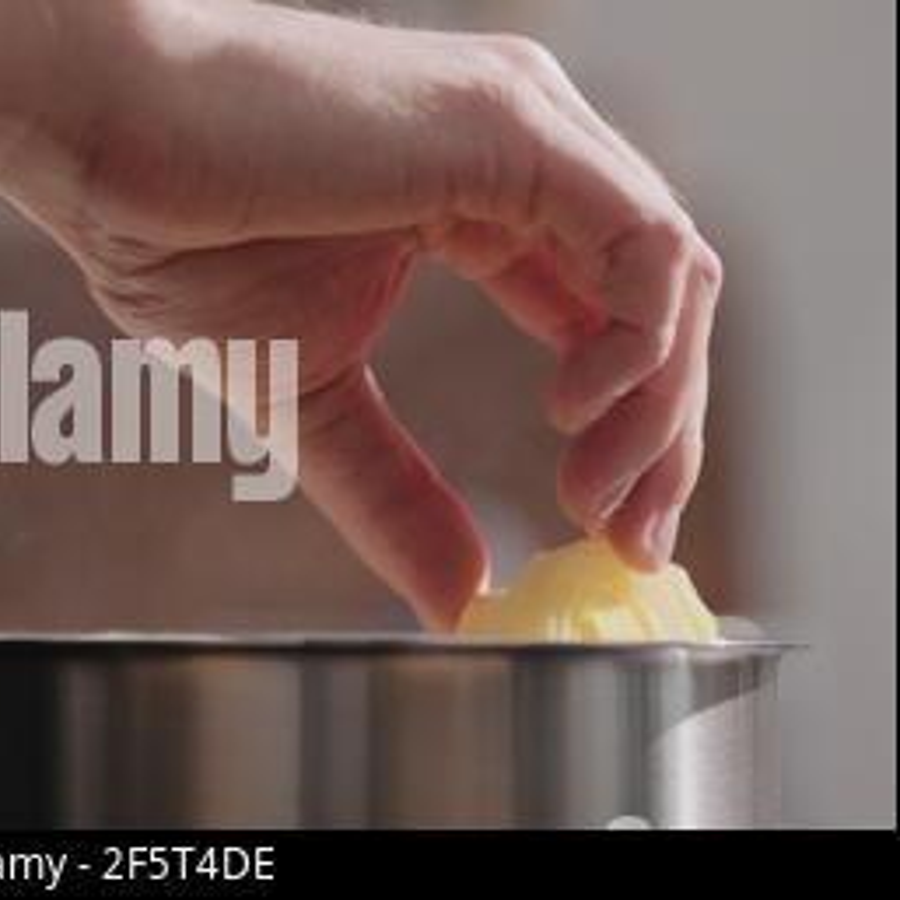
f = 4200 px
The pot rim is how far from the camera?
1) 696 millimeters
2) 1478 millimeters
=> 1) 696 millimeters
Give me the depth of the spot at (607, 660).
1) 699 millimeters
2) 351 millimeters
=> 1) 699 millimeters
What's the camera's distance to the blurred yellow object?
1) 1466 millimeters
2) 423 millimeters
3) 787 millimeters
=> 3) 787 millimeters
Not the pixel distance, the real one: how far is the pot rim at pixel (295, 639) from the blurred yellow object at pixel (590, 600)?
1) 109 millimeters
2) 48 millimeters
3) 72 millimeters
4) 164 millimeters
=> 1) 109 millimeters
Depth-wise, which is further back, the spot at (614, 719) or the spot at (169, 278)?
1) the spot at (614, 719)
2) the spot at (169, 278)
=> 2) the spot at (169, 278)
Would the spot at (397, 110) be more than 2000 millimeters from the camera in this shot?
1) No
2) Yes
=> 1) No
How long would a straight line from the spot at (169, 278) to the spot at (614, 719) be?
1) 85 millimeters
2) 181 millimeters
=> 2) 181 millimeters
